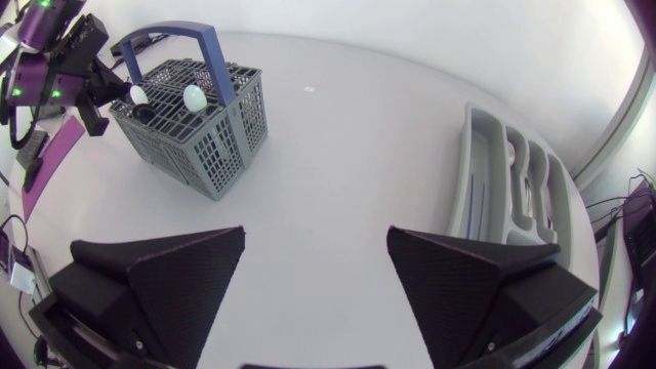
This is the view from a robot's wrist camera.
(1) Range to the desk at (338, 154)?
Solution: 34.9 cm
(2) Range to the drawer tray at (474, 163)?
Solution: 34.9 cm
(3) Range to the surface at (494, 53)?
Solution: 43.7 cm
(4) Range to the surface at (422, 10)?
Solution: 44.6 cm
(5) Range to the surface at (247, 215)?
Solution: 28.5 cm
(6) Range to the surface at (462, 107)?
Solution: 45.0 cm
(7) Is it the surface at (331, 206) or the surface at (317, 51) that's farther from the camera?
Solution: the surface at (317, 51)
